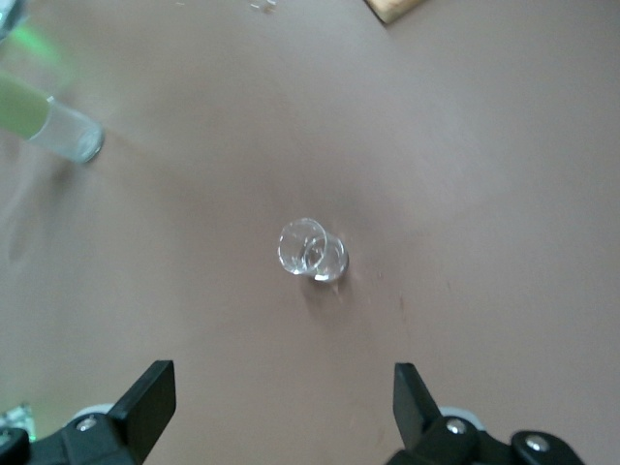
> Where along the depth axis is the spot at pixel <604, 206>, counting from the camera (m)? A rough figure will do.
approximately 0.29 metres
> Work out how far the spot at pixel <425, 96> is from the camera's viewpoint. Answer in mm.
approximately 378 millimetres
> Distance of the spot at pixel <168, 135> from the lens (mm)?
approximately 531 millimetres
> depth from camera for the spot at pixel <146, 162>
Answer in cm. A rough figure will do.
approximately 53 centimetres
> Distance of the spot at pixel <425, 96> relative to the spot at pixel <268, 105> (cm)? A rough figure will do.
approximately 19 centimetres
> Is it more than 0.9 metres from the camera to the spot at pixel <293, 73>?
nope
